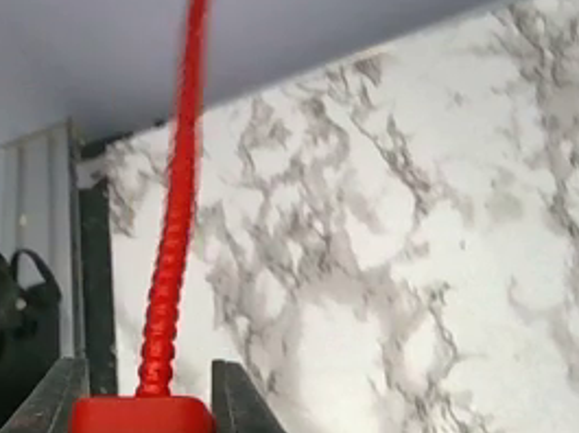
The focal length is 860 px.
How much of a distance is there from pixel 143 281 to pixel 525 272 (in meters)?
0.260

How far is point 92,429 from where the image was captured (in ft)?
0.350

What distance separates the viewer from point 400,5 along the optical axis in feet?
2.471

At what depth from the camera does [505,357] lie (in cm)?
50.0

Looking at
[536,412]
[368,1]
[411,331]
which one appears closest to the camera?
[536,412]

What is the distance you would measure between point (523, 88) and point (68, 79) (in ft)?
1.219

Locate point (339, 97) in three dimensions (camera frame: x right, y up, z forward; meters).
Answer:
(0.038, 0.093, 0.691)

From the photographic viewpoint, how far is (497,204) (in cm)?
57.6

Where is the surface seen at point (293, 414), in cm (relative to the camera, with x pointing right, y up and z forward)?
(0.2, -11.8, 50.9)

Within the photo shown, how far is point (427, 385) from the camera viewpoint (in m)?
0.500

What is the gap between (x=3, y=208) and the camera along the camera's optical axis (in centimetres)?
71.4

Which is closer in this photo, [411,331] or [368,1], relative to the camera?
[411,331]

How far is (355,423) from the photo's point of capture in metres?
0.495

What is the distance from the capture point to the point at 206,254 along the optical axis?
0.616 metres

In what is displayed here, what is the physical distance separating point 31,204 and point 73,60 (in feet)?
0.421

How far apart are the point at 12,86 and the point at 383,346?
1.346ft

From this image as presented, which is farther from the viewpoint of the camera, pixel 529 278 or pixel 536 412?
pixel 529 278

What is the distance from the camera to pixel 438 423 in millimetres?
483

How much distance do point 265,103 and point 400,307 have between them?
242 mm

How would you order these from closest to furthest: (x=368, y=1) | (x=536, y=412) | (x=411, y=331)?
(x=536, y=412) → (x=411, y=331) → (x=368, y=1)

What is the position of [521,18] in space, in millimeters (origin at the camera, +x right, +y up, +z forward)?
(176, 151, 693)

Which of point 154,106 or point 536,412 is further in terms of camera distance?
point 154,106

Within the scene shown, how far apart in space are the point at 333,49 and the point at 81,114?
23.0cm
